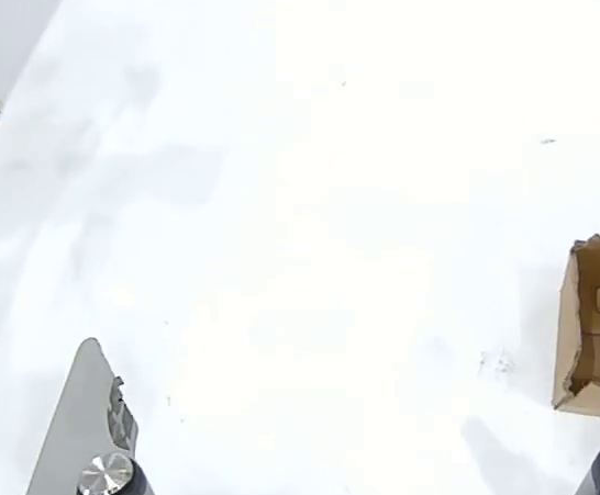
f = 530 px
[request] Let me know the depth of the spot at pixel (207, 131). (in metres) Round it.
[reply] 0.52 m
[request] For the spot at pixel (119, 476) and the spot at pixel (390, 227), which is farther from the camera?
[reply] The spot at pixel (390, 227)
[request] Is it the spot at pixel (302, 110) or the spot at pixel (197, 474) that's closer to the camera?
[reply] The spot at pixel (197, 474)
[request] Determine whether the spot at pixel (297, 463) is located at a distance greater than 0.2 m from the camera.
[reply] Yep
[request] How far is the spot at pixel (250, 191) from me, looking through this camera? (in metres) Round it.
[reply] 0.47 m
